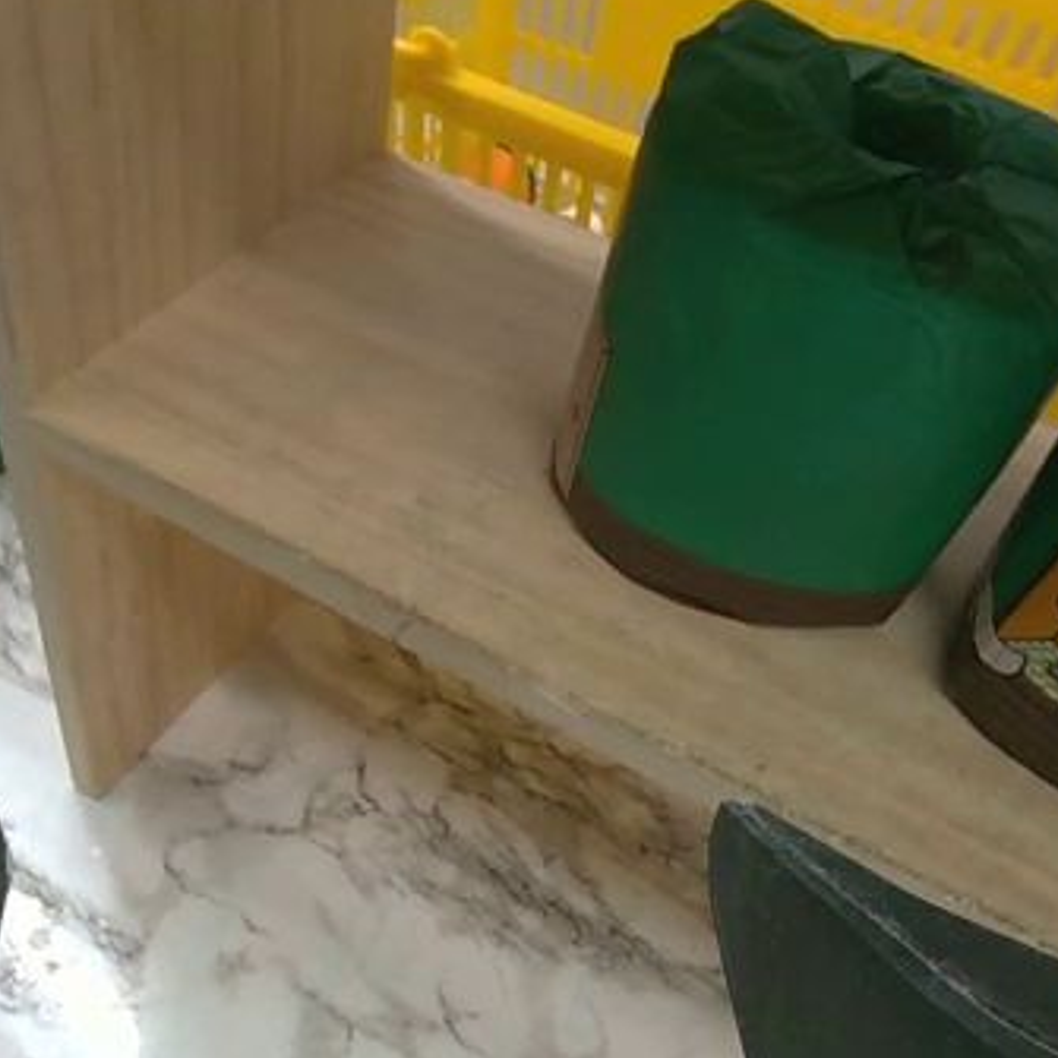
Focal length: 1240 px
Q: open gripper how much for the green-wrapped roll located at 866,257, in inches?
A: Approximately 4.0 in.
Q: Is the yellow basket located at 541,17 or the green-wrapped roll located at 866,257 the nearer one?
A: The green-wrapped roll is the nearer one.
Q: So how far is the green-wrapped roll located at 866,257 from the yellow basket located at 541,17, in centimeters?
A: About 59.2 cm apart.
